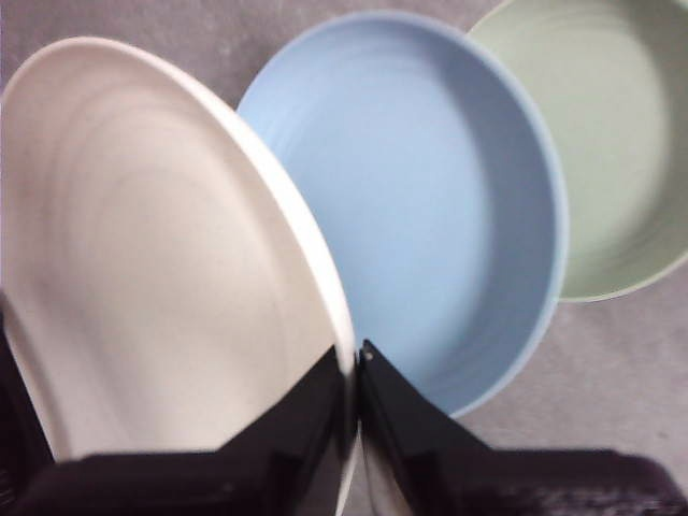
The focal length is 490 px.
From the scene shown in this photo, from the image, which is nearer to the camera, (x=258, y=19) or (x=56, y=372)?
(x=56, y=372)

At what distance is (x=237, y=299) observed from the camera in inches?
6.27

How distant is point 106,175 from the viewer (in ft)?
0.575

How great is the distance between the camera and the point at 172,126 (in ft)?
0.497

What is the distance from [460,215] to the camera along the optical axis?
0.244 m

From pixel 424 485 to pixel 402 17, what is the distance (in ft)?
0.708

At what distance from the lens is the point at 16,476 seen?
9.70 inches

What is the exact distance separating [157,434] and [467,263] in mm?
159

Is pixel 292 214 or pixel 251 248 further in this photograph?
pixel 251 248

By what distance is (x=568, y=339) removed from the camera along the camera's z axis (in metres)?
0.401

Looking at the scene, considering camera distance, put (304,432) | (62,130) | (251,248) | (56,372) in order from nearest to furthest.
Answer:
(304,432) < (251,248) < (62,130) < (56,372)

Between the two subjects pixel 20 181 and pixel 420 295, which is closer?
pixel 20 181

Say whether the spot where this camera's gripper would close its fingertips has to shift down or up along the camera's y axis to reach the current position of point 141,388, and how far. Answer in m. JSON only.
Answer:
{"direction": "down", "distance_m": 0.023}

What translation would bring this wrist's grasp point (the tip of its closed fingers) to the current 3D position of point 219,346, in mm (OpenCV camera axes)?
(-47, 1, 46)

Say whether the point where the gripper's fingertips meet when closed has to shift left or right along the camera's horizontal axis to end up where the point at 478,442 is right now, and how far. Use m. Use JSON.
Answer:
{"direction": "right", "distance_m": 0.020}

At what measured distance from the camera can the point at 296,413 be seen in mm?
91

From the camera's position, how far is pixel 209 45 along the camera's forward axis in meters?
0.391

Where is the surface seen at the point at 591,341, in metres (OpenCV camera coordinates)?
(0.199, 0.069, 0.408)

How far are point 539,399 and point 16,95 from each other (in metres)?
0.366

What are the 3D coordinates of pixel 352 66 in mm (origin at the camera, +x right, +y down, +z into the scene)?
(0, -102, 258)

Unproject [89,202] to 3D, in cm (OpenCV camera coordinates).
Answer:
(-9.9, -2.1, 18.5)

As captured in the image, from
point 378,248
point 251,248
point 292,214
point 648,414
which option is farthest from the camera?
point 648,414

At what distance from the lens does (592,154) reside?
1.086 ft

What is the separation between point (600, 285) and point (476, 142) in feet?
0.514

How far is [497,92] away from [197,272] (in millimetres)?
146

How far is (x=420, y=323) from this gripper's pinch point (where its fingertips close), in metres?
0.144

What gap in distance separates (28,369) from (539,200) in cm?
24.9
